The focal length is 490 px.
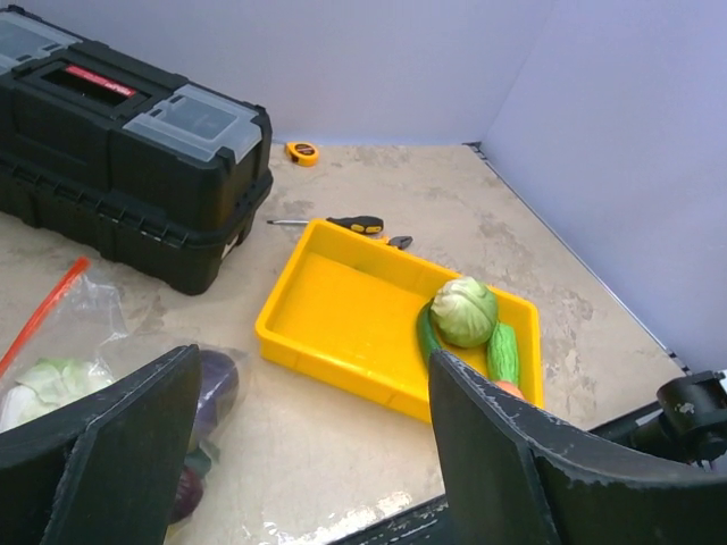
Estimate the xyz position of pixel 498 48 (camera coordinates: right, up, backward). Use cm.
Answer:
(29.1, 48.9, -108.1)

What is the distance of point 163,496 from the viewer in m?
0.11

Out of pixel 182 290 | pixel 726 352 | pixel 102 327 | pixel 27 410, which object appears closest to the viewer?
pixel 27 410

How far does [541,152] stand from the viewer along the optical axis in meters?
1.13

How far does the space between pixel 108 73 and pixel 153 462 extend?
62.2 cm

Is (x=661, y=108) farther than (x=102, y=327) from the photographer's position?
Yes

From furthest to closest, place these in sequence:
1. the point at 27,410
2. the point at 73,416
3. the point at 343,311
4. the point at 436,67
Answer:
the point at 436,67 → the point at 343,311 → the point at 27,410 → the point at 73,416

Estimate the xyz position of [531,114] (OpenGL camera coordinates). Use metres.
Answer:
(0.382, 0.363, -1.143)

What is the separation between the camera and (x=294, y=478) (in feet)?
1.73

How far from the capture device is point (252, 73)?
87.0 cm

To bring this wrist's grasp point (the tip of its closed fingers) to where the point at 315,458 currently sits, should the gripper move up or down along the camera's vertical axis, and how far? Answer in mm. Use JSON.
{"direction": "down", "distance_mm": 185}

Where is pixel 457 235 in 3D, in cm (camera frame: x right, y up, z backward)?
(17.6, 7.0, -94.4)

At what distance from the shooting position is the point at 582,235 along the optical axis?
1071 millimetres

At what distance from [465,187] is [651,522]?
1.07 m

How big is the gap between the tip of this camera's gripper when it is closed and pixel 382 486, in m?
0.46

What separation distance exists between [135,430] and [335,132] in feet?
3.29

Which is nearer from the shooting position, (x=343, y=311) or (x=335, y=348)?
(x=335, y=348)

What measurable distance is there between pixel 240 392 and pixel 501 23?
919 mm

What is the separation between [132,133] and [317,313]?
33.1 centimetres

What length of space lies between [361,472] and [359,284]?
0.29m

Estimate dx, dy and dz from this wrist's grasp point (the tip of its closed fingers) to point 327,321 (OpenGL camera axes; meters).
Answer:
(-0.037, -0.045, -0.544)

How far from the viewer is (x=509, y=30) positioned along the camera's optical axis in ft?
3.47

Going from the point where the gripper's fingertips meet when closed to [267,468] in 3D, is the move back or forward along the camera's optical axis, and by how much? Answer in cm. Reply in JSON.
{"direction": "forward", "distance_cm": 37.6}

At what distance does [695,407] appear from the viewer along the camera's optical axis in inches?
23.26

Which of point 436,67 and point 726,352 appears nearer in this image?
point 726,352

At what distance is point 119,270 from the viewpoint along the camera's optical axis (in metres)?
0.64

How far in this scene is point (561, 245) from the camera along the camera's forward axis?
1.03 m
